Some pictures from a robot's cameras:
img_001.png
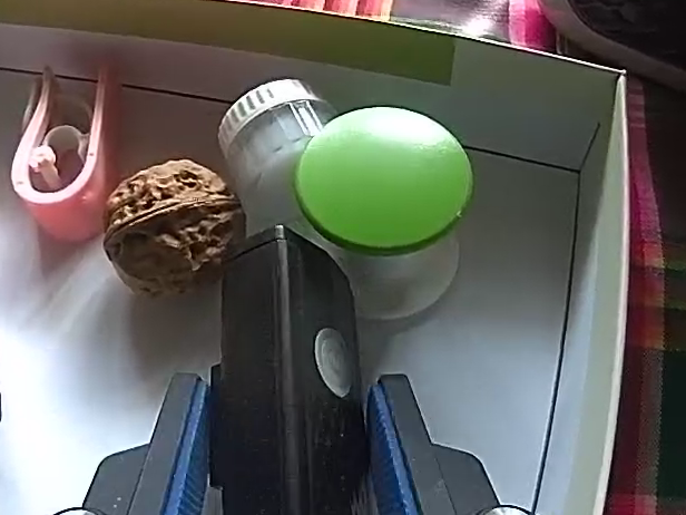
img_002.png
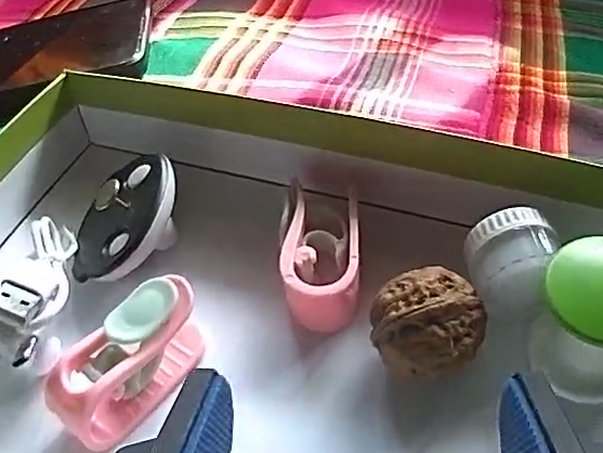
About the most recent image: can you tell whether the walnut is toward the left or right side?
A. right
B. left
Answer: A. right
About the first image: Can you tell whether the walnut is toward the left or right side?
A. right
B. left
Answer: B. left
